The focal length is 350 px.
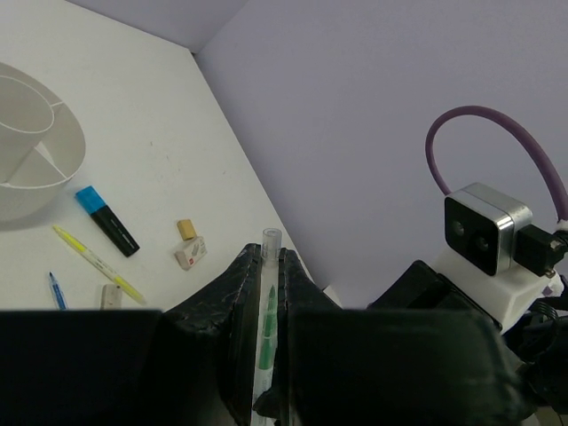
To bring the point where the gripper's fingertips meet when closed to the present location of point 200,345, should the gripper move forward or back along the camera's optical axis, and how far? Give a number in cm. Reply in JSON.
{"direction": "back", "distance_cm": 10.6}

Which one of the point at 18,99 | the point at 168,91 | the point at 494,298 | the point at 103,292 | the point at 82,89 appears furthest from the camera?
the point at 168,91

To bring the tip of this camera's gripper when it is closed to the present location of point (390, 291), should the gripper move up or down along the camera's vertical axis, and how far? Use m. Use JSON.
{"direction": "down", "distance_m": 0.029}

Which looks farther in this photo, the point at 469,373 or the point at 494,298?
the point at 494,298

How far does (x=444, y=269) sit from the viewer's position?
21.7 cm

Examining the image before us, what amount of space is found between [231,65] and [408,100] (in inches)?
17.97

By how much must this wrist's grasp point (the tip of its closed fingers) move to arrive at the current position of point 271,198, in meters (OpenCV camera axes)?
(-0.027, -0.063, 0.754)

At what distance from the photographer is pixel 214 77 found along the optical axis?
0.924 meters

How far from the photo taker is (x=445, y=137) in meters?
0.703

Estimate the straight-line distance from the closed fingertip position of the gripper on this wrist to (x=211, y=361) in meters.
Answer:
0.101

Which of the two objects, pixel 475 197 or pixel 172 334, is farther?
pixel 475 197

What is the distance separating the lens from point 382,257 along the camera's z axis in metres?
0.803

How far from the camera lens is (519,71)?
63.0 centimetres

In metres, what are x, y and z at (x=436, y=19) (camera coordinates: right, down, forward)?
(0.299, -0.388, 0.678)

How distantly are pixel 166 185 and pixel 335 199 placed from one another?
15.75 inches

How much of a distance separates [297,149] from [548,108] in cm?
50.0

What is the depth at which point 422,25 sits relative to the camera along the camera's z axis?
27.15 inches

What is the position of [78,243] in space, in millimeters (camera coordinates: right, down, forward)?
(-245, 33, 412)

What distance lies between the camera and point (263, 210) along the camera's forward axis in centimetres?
80.5

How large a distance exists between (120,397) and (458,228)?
0.210 metres

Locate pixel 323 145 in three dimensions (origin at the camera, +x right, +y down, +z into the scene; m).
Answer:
(0.093, -0.167, 0.821)

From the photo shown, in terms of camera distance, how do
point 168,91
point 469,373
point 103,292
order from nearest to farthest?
1. point 469,373
2. point 103,292
3. point 168,91

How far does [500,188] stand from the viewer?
671 mm

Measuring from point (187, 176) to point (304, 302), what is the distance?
0.597 metres

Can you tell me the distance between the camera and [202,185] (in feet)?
2.195

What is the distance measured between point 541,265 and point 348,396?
0.197 meters
